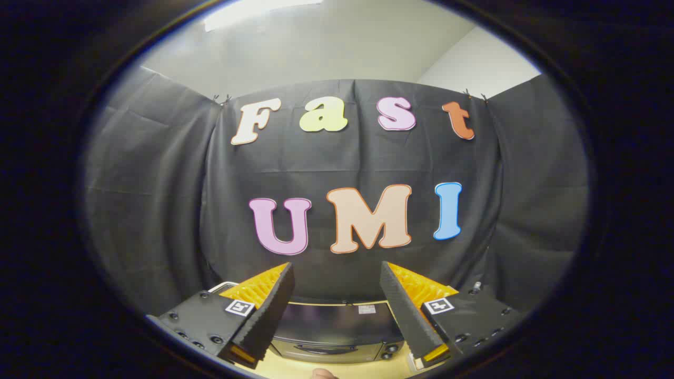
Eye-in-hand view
Looking through the camera, the spot at (330,102) is about 73.5 centimetres away.
The real-world distance between the spot at (342,172) and the spot at (330,102) is approximately 43.0 centimetres.
The segment joining the spot at (245,159) and the spot at (340,227) has a length of 57.5 centimetres.
Looking through the camera, the spot at (245,159) is about 71.9 centimetres away.
Relative to the camera, the spot at (408,257) sits at a depth of 69.5 centimetres.
In this image, the depth of the spot at (459,160) is roughly 71.2 centimetres.
